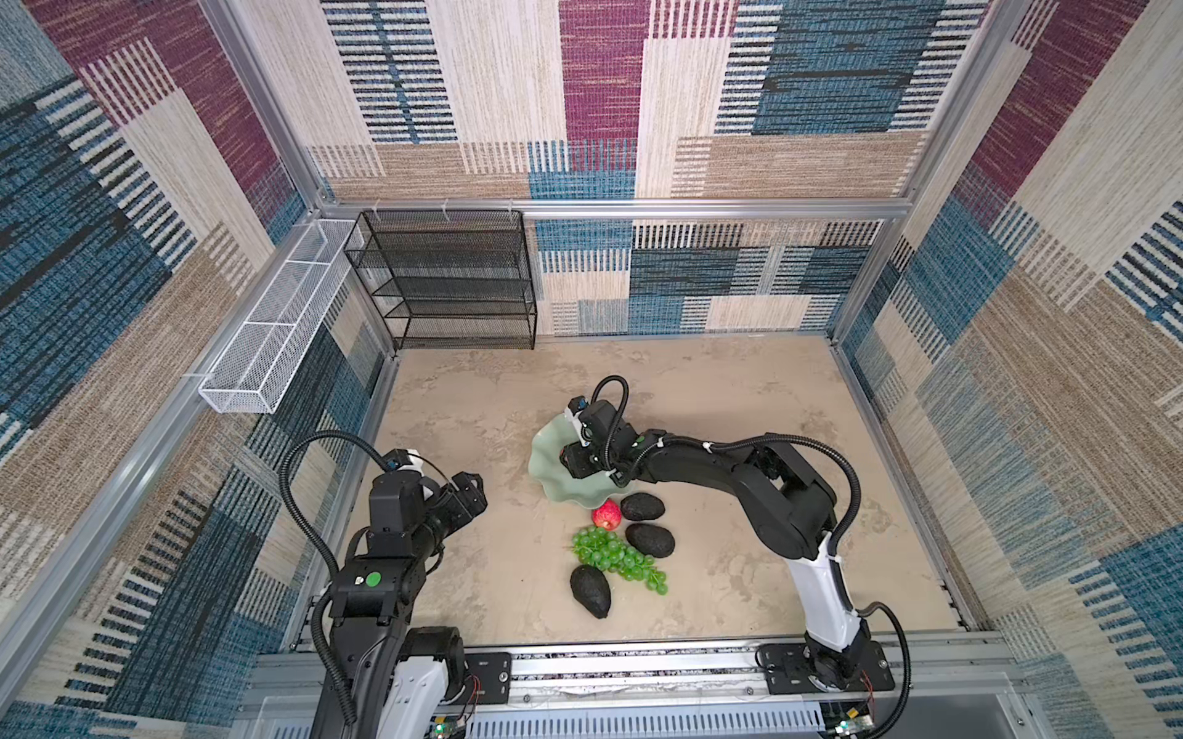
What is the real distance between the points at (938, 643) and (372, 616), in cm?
88.9
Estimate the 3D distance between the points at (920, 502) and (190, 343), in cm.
132.4
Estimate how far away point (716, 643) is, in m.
0.808
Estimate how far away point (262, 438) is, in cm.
79.9
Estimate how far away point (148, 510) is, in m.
0.594
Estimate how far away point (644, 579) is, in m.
0.832
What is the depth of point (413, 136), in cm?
86.1
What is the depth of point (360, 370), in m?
1.138
